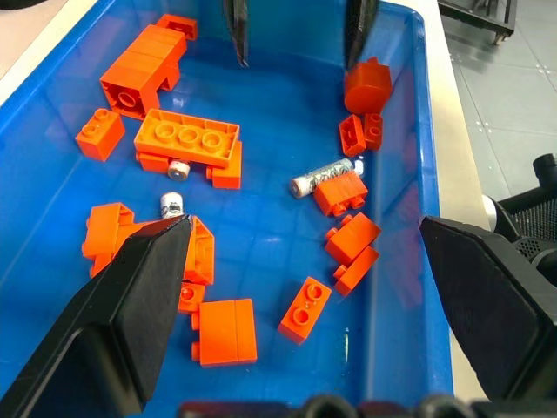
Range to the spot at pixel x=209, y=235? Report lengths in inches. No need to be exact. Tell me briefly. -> The distance between the lens and the spot at pixel x=209, y=235 is 8 inches.
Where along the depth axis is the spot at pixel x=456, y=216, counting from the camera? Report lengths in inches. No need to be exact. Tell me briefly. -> The estimated depth of the spot at pixel x=456, y=216 from the camera is 9 inches.
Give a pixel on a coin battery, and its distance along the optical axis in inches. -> I can't answer that: there isn't a coin battery in the photo.
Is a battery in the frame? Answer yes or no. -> yes
